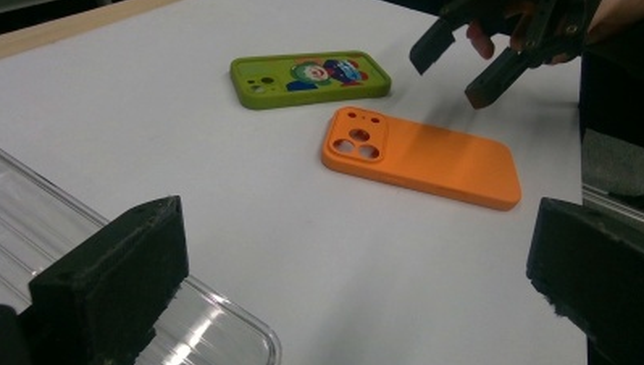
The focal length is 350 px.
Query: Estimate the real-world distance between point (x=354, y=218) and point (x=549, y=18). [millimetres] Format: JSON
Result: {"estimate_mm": 180}
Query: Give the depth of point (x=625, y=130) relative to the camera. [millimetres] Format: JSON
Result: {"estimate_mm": 1282}
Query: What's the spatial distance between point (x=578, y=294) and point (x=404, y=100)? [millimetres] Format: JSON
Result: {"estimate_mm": 300}
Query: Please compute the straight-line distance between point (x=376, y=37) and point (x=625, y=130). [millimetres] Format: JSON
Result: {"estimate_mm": 1349}
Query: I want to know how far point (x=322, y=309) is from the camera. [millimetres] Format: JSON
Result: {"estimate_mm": 188}
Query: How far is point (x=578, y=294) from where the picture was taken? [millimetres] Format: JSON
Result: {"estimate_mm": 71}
